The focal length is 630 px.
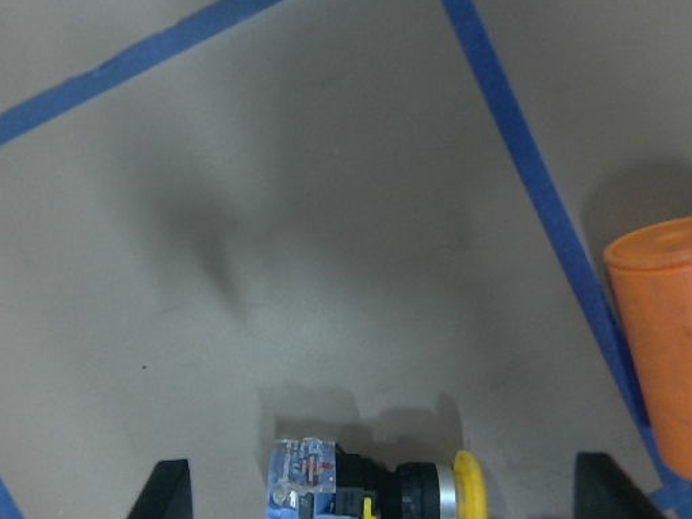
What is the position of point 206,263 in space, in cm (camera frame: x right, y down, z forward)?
(-5.1, 0.1, 22.8)

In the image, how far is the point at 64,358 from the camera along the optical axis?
0.765 feet

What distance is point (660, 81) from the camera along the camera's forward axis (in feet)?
0.728

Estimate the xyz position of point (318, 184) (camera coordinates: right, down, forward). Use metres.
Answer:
(-0.010, -0.027, 0.224)

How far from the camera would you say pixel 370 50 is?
217 mm

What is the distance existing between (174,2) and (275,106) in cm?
4.9

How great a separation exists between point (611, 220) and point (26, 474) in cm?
24.0

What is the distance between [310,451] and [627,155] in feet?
0.509

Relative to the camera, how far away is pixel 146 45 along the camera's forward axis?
0.704 ft

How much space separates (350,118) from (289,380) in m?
0.099

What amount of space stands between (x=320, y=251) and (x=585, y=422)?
0.396 ft

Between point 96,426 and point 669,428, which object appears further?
point 96,426

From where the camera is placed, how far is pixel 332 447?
231 mm

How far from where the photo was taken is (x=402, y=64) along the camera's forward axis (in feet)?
0.715

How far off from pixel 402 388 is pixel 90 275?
12.3 centimetres

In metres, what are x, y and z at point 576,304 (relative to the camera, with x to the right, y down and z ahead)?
(0.085, 0.016, 0.235)

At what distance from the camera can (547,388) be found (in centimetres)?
24.0

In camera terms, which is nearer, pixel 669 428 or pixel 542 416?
pixel 669 428

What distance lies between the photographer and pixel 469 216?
228 millimetres

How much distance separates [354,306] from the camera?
23.3cm
